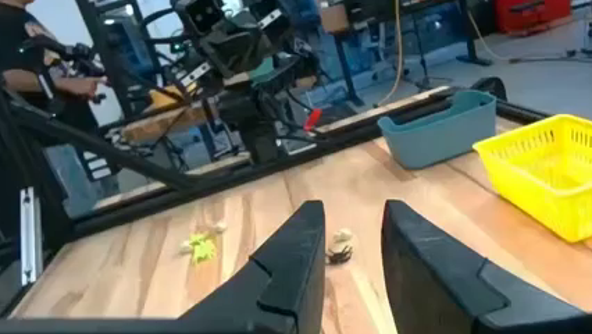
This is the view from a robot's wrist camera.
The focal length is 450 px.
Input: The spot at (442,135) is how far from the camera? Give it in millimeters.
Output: Estimated at 582 millimeters.
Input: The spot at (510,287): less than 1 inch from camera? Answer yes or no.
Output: no
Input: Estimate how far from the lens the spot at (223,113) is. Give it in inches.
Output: It's about 28.7 inches away.
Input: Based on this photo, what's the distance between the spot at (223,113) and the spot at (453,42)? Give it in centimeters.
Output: ~376.8 centimeters
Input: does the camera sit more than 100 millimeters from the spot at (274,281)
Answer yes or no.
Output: no
